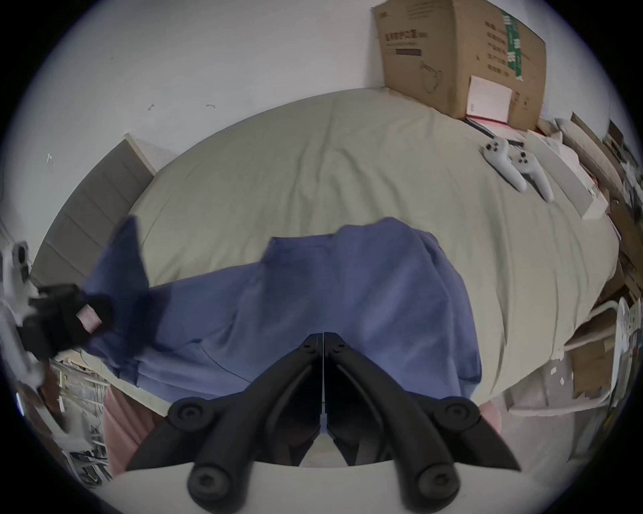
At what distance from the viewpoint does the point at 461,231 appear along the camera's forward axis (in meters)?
0.188

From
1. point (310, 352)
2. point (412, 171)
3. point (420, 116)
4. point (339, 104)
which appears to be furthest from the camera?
point (339, 104)

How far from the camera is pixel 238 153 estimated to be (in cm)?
46.5

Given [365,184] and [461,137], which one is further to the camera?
[461,137]

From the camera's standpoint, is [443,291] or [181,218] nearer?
[443,291]

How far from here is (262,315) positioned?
0.165m

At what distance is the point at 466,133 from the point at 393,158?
0.902 feet

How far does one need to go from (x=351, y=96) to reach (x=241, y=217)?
0.743m

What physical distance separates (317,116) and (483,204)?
53.4 cm

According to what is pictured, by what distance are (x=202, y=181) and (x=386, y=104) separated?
0.631 meters

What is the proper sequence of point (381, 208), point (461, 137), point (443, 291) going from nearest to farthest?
point (443, 291) < point (381, 208) < point (461, 137)

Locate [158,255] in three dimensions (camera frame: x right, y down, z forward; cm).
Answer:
(-34.3, -0.3, 30.4)

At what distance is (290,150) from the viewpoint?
15.06 inches

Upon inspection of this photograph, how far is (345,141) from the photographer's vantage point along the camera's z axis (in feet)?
1.156

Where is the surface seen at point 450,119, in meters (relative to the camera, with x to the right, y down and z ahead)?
(0.375, -0.400, 0.369)

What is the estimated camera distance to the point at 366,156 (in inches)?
11.93

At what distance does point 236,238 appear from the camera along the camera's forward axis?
0.262 metres

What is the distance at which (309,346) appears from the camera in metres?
0.092

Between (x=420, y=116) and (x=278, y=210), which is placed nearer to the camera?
(x=278, y=210)

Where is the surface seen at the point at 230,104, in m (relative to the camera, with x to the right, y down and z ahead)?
(-0.481, -0.805, 0.715)

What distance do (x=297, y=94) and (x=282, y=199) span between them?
881 millimetres

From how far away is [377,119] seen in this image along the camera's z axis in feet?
1.317

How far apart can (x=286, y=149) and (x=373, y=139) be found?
196 mm
